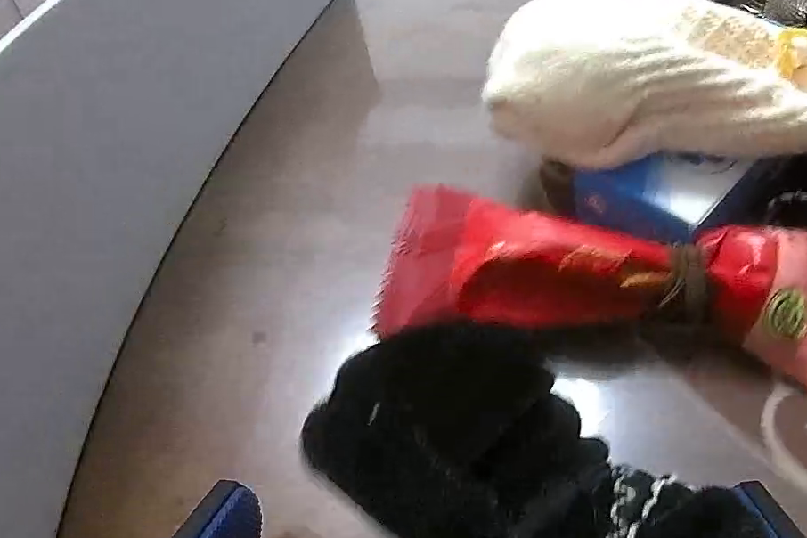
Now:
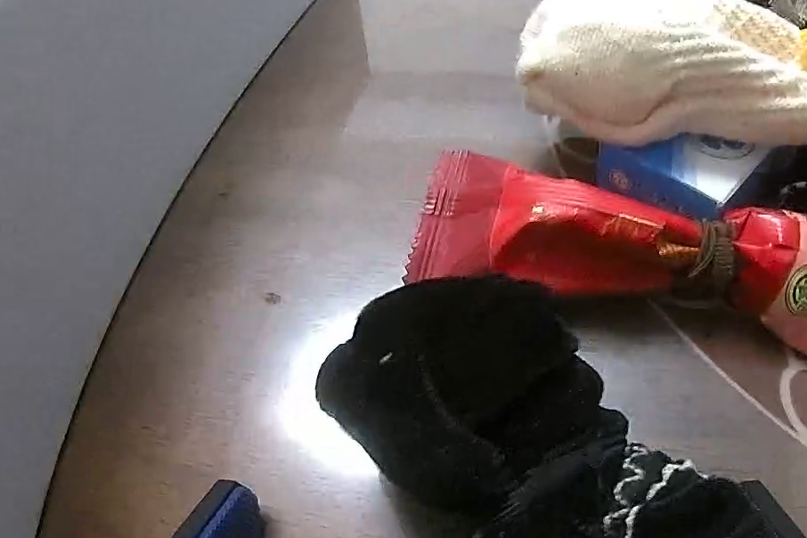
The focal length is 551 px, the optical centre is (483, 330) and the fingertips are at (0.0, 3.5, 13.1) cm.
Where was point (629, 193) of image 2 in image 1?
[601, 219]
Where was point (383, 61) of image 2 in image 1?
[387, 78]
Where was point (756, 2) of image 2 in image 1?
[744, 1]
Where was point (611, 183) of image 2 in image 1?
[588, 207]
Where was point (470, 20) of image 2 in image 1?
[471, 36]
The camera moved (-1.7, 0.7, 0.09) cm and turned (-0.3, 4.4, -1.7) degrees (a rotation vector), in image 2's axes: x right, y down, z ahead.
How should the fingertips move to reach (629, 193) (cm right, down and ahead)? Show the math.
Same point in image 1: (601, 219)
Lens distortion: small
Corrected for the turn = (601, 219) rotated by (0.3, -4.4, 1.7) degrees = (561, 220)
Shift in x = 561 - 629 = -68 px
Pixels from centre = 561 - 483 = 78 px
Depth = (focal length * move right - pixels from centre * move ahead) / shift = (551 * (-1.7) - 78 * 0.09) / (-68) = (-936.7 - 7.02) / (-68) = -943.72 / (-68) = 13.9 cm
Right of the camera: about 3.8 cm
Down from the camera: about -3.6 cm
From the fingertips = (right, down, depth) - fingertips = (3.8, -3.6, 13.9) - (0.0, 3.5, 13.1) = (3.8, -7.1, 0.8) cm
Between the fingers? no
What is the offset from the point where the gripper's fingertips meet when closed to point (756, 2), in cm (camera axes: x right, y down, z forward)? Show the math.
Same point in image 1: (744, 1)
Lens distortion: too large to triangulate
Estimated depth: about 21.0 cm
Right of the camera: about 13.4 cm
Down from the camera: about -16.1 cm
From the fingertips = (right, down, depth) - fingertips = (13.4, -16.1, 21.0) - (0.0, 3.5, 13.1) = (13.4, -19.6, 7.9) cm
Between the fingers? no
